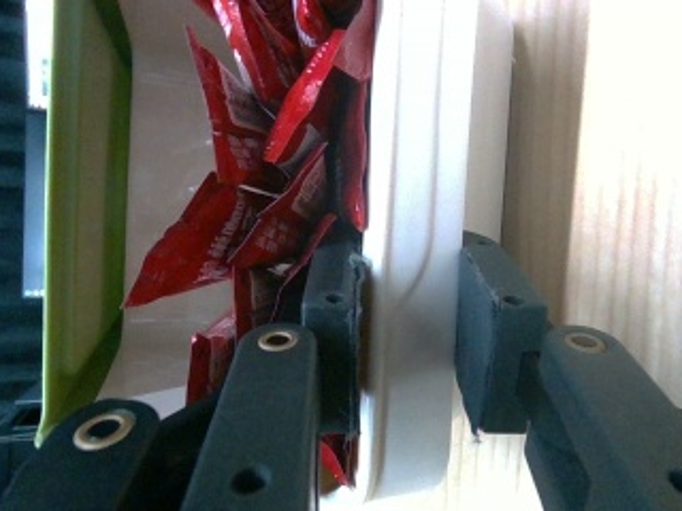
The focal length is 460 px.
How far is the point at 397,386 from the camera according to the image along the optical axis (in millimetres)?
83

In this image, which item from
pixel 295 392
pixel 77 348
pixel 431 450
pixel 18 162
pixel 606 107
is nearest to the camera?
pixel 295 392

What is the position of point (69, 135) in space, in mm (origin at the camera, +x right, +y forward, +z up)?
(-76, 132, 34)

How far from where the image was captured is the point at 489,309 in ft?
0.235

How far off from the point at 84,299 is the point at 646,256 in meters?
0.157

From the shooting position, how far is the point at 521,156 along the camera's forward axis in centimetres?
13.3

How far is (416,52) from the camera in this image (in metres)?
0.082

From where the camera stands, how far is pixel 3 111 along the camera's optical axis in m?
1.796

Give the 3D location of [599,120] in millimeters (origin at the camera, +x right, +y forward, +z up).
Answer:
(65, 112, 34)

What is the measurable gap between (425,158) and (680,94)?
0.058 meters

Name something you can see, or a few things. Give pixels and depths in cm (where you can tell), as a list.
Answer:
- red wrappers [261, 201]
- green lid [84, 213]: 14.3 cm

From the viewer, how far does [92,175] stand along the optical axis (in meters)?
0.149

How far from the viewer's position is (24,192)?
5.984ft

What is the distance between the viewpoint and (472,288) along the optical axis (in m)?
0.080

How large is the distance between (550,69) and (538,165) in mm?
27

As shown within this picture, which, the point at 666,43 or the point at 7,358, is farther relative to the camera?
the point at 7,358

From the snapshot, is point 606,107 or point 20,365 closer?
point 606,107

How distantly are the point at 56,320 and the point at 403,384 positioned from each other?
0.357 ft
